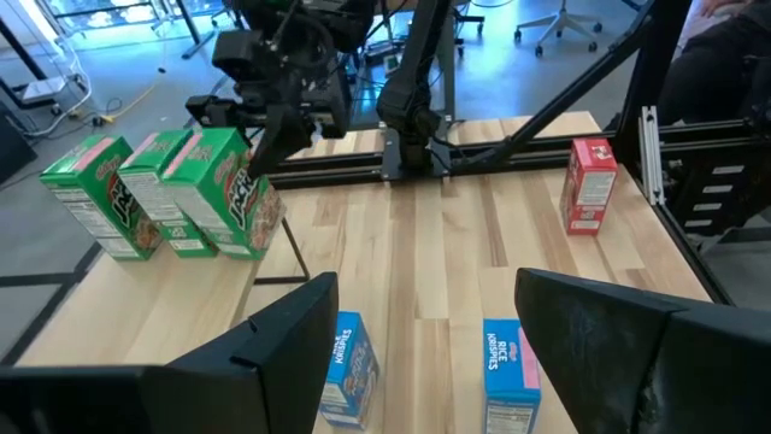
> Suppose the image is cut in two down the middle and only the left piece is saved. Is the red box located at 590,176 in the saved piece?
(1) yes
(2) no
(2) no
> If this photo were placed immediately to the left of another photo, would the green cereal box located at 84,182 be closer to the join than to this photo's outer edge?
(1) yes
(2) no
(2) no
